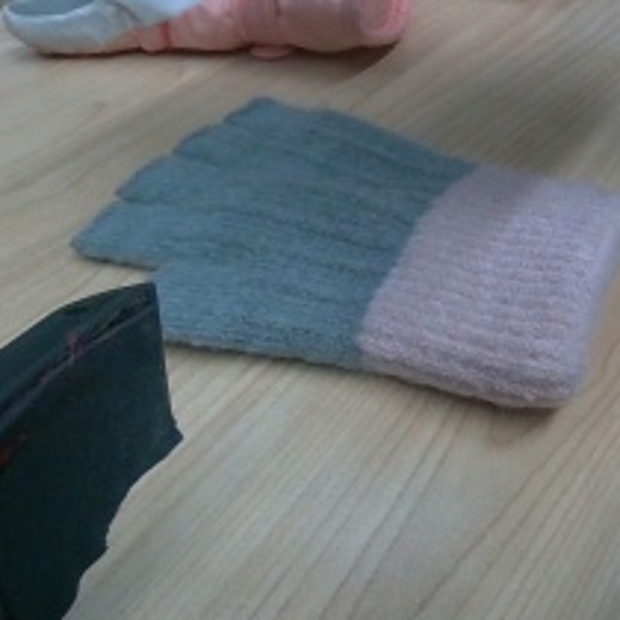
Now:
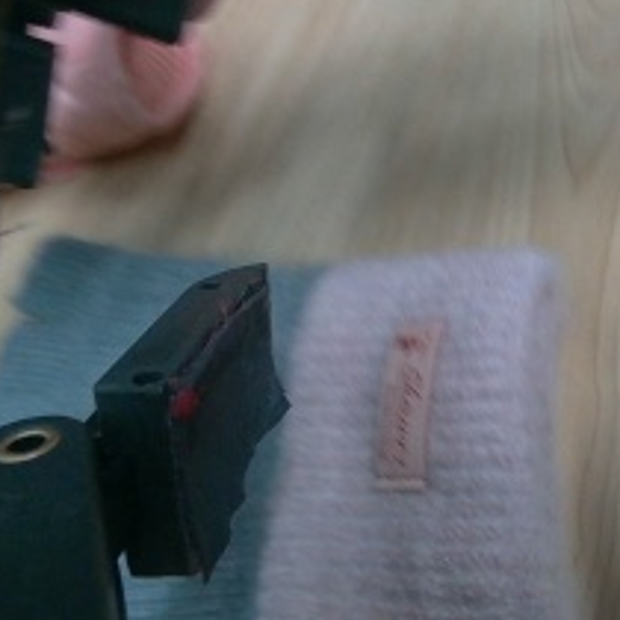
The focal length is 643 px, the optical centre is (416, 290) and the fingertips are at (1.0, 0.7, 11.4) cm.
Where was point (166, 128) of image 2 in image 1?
[374, 46]
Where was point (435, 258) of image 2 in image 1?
[552, 179]
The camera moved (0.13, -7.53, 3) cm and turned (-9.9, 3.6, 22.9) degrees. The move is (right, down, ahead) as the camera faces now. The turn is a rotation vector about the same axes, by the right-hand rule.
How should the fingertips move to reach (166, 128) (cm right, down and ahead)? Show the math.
In image 1: (374, 46)
Lens distortion: small
Corrected for the turn = (374, 46) rotated by (9.9, -3.6, -22.9) degrees = (205, -43)
Disparity in y = -43 - 128 = -171 px
Pixels from centre = -43 - 290 = -333 px
Depth = (focal length · move down - pixels from centre · move ahead) / disparity = (643 · (-7.53) - (-333) · 3) / (-171) = (-4841.79 - (-999)) / (-171) = -3842.79 / (-171) = 22.5 cm
Right of the camera = (x - centre x) · depth / focal length = (166 - 416) · 22.5 / 643 = -8.7 cm
Down from the camera = (y - centre y) · depth / focal length = (128 - 290) · 22.5 / 643 = -5.7 cm
Offset = (right, down, depth) - fingertips = (-8.7, -5.7, 22.5) - (1.0, 0.7, 11.4) = (-9.7, -6.4, 11.1) cm
Between the fingers? no
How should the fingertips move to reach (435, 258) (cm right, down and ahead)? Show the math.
In image 1: (552, 179)
Lens distortion: small
Corrected for the turn = (552, 179) rotated by (9.9, -3.6, -22.9) degrees = (439, 25)
Disparity in y = 25 - 258 = -233 px
Pixels from centre = 25 - 290 = -265 px
Depth = (focal length · move down - pixels from centre · move ahead) / disparity = (643 · (-7.53) - (-265) · 3) / (-233) = (-4841.79 - (-795)) / (-233) = -4046.79 / (-233) = 17.4 cm
Right of the camera = (x - centre x) · depth / focal length = (435 - 416) · 17.4 / 643 = 0.5 cm
Down from the camera = (y - centre y) · depth / focal length = (258 - 290) · 17.4 / 643 = -0.9 cm
Offset = (right, down, depth) - fingertips = (0.5, -0.9, 17.4) - (1.0, 0.7, 11.4) = (-0.5, -1.6, 6.0) cm
Between the fingers? no
